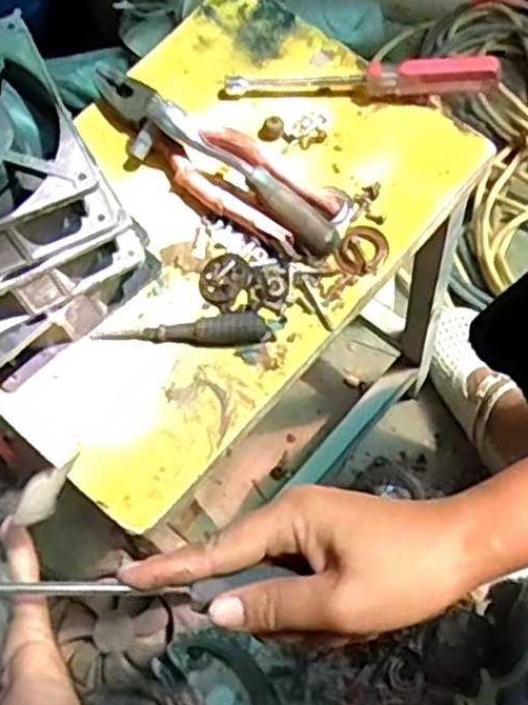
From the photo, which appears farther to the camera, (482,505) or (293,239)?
(293,239)

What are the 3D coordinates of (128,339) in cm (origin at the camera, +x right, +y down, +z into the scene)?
(-8.0, -0.8, 49.3)

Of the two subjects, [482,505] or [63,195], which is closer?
[482,505]

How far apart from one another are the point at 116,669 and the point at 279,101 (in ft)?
1.84

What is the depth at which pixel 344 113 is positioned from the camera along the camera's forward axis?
1.774 ft

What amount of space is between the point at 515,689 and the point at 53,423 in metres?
0.51

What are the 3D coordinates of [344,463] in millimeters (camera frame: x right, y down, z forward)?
(88, 122, 884)

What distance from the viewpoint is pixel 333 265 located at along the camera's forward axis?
0.50 meters

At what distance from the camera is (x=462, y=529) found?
350 millimetres

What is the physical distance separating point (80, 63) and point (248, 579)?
80.6 cm

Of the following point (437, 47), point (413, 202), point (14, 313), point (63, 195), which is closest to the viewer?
point (63, 195)

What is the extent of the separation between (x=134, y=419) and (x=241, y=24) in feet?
0.94

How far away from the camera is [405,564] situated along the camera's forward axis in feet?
1.13

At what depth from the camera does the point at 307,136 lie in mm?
538

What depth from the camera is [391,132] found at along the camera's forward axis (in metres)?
0.53

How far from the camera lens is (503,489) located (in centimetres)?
35.5

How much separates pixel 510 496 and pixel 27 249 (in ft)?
0.87

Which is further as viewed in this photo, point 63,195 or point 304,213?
point 304,213

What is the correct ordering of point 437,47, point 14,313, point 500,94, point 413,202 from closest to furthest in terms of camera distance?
point 14,313, point 413,202, point 500,94, point 437,47

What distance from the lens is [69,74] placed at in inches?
38.93

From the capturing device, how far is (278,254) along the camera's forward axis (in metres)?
0.50

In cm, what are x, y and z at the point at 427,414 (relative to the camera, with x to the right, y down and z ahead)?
(18.4, 6.9, 90.4)

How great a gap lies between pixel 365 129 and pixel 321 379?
0.43 m
